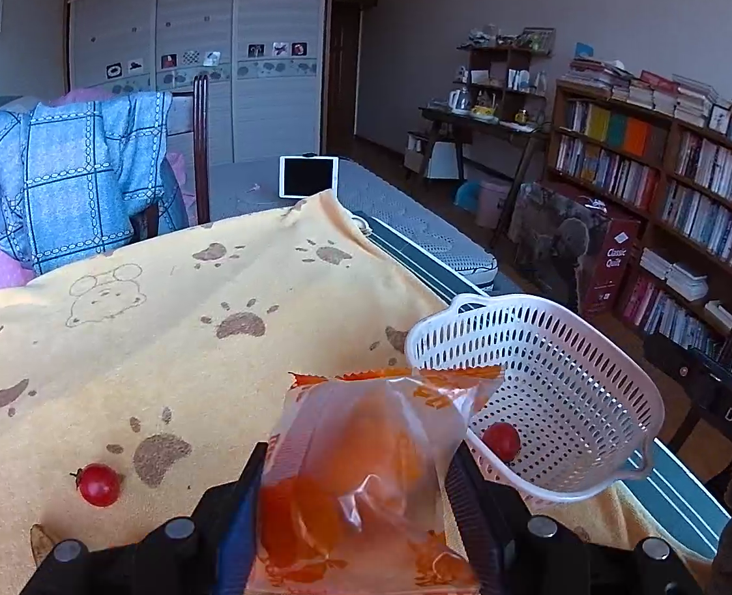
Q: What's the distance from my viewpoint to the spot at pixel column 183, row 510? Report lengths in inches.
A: 8.1 inches.
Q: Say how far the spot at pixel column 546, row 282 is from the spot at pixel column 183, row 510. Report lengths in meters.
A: 1.995 meters.
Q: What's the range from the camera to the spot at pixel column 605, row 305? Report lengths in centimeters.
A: 176.3 centimeters.
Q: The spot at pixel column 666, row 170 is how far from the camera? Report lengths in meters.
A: 1.427 meters.
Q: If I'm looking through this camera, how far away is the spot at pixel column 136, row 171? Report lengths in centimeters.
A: 65.0 centimeters.
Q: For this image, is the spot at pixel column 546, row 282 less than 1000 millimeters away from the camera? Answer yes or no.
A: No.
